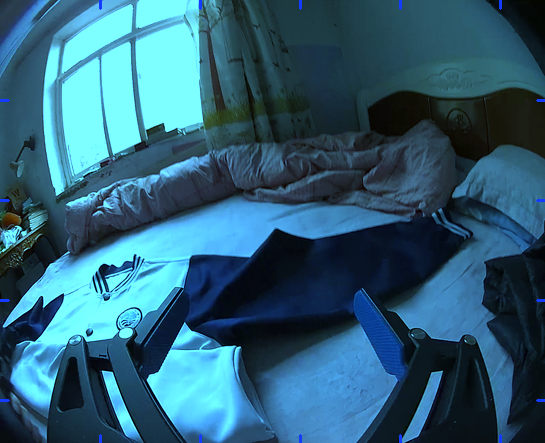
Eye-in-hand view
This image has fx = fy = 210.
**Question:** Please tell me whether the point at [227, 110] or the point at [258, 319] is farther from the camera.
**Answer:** point at [227, 110]

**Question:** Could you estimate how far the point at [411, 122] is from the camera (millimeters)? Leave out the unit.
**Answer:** 814

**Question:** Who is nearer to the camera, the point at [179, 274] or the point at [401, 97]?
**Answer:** point at [179, 274]

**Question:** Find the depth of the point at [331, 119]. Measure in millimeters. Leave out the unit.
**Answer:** 1179

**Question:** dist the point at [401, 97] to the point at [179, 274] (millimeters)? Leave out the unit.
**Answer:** 1275

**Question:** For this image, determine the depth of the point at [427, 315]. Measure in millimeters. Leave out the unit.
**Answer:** 196

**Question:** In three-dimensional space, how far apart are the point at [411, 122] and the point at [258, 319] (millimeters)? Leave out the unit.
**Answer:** 1167

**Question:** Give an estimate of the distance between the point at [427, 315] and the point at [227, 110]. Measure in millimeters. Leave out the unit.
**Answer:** 1093

